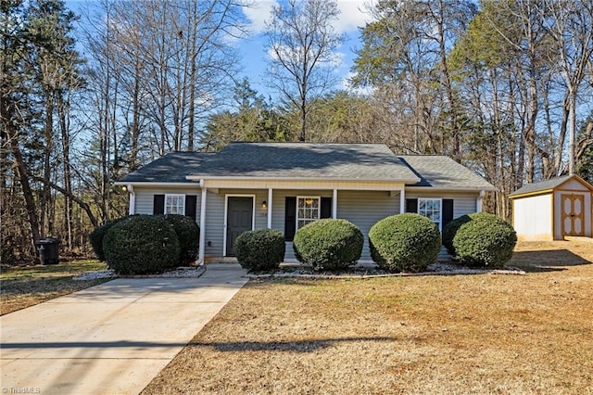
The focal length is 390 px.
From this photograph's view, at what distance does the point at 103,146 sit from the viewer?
56.9 ft

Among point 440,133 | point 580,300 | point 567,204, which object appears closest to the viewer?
point 580,300

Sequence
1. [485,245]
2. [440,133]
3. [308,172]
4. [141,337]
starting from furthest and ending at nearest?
[440,133], [308,172], [485,245], [141,337]

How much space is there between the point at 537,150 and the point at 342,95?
1202cm

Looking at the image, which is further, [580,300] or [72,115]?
[72,115]

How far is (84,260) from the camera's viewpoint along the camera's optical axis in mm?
13891

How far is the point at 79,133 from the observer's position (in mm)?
16234

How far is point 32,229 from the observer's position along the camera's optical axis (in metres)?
13.5

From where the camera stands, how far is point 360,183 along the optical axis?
10.5 metres

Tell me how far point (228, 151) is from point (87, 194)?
9.62m

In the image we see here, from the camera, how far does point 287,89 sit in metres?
23.1

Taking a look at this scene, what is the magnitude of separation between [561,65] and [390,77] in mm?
8280

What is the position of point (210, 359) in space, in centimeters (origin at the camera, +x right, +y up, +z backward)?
(-87, -164, -391)

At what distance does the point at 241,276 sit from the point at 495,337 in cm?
572

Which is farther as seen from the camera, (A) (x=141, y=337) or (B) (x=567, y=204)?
(B) (x=567, y=204)

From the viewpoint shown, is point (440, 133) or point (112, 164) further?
point (440, 133)

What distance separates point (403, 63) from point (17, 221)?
64.6 ft

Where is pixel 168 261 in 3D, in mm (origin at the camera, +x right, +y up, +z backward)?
(-3040, -1504, -9133)

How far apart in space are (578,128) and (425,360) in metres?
24.3

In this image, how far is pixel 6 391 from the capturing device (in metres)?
3.21

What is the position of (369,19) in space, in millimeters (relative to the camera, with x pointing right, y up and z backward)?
(4236, 10388, -22453)

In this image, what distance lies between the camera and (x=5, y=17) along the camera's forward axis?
11.5 metres

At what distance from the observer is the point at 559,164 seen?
2058cm
